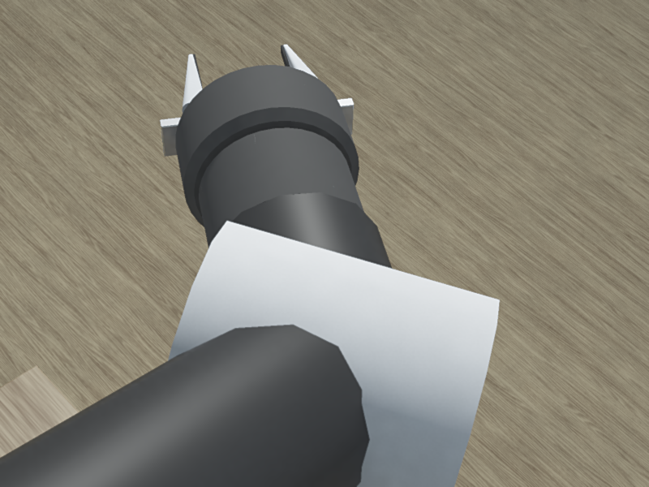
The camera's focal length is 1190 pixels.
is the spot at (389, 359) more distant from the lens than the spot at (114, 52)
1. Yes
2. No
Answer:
2
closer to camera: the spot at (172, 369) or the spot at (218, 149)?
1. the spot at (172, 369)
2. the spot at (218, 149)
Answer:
1
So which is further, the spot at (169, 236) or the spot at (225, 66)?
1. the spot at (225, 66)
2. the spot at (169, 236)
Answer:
1
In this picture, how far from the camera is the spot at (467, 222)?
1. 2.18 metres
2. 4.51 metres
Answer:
1
